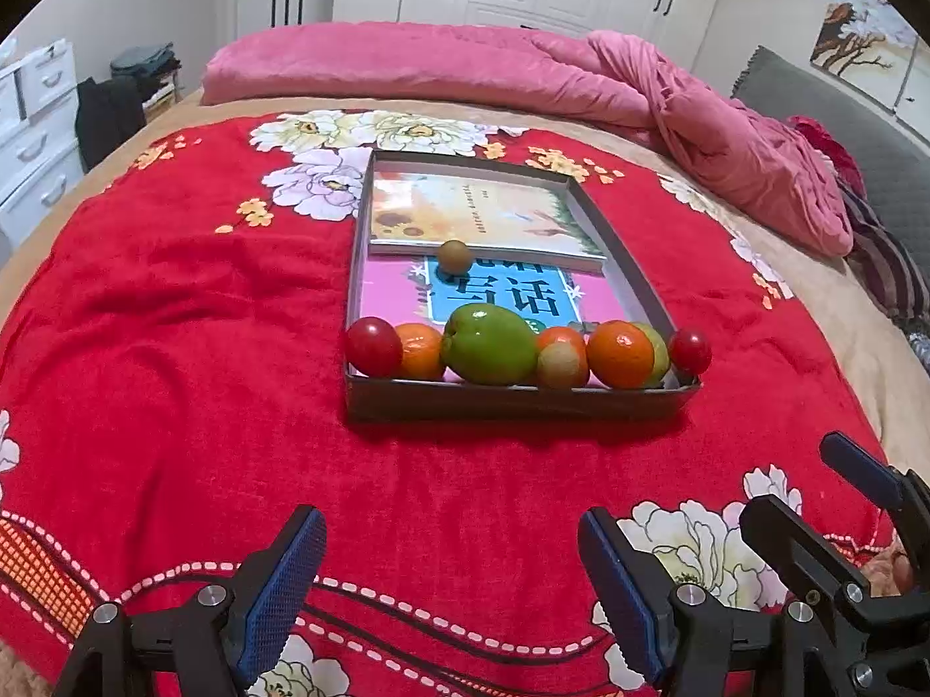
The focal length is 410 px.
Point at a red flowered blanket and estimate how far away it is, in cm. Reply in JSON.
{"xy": [167, 348], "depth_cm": 22.1}
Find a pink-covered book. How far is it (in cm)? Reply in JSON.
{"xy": [498, 292], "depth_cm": 29.3}
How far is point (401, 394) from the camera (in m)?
0.205
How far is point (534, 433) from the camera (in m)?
0.235
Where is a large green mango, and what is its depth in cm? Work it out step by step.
Pixel: (489, 345)
Opposite edges: (442, 339), (538, 350)
Span in pixels = sqrt((538 - 442)**2 + (350 - 339)**2) = 97 px
True span ~ 4.9 cm
Distance from the camera = focal length * true span / span in pixels = 410 * 4.9 / 97 = 20.7 cm
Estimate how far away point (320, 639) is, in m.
0.154
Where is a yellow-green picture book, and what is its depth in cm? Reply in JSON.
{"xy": [485, 216], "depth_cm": 34.3}
